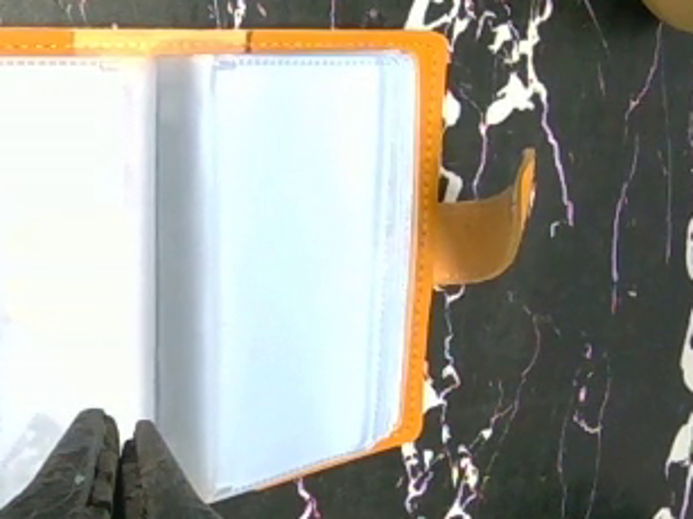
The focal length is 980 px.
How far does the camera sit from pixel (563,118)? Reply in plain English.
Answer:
Relative to the camera, pixel (563,118) sits at a depth of 295 mm.
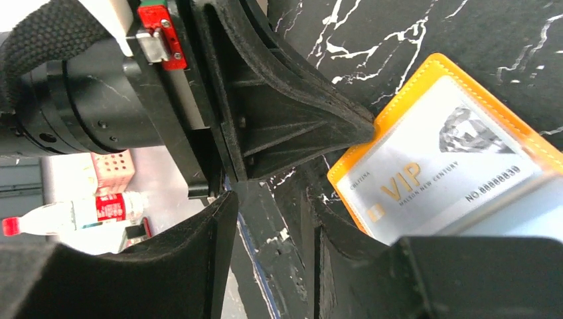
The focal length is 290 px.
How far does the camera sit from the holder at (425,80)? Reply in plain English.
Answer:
Relative to the camera, the holder at (425,80) sits at a depth of 148 mm.
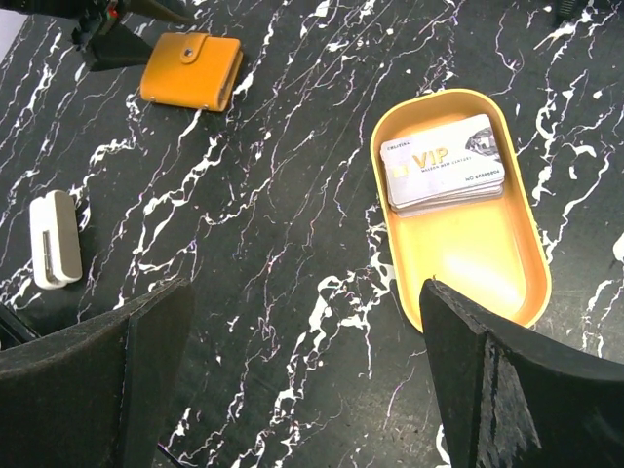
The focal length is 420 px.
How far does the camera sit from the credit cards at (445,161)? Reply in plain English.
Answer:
Relative to the camera, the credit cards at (445,161) sits at a depth of 326 mm.
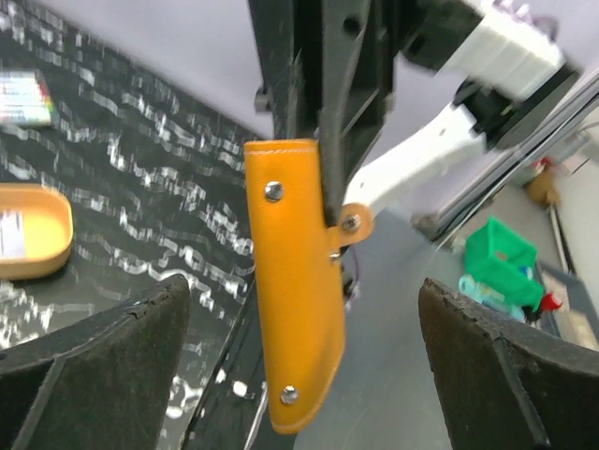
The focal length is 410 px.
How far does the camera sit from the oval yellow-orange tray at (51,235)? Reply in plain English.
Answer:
Relative to the camera, the oval yellow-orange tray at (51,235) sits at a depth of 493 mm.
